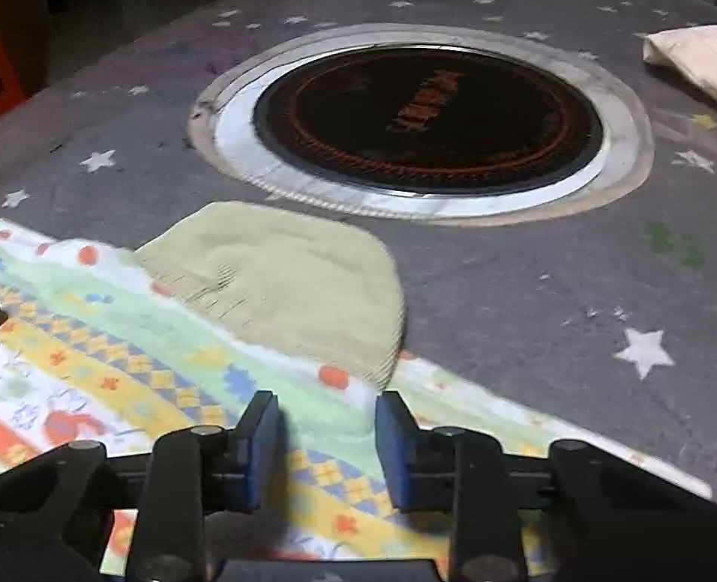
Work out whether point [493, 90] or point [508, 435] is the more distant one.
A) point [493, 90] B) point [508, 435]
A)
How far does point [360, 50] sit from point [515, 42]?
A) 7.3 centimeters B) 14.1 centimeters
B)
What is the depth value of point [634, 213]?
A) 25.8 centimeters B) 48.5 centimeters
A)
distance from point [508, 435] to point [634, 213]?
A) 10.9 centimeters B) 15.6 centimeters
B)
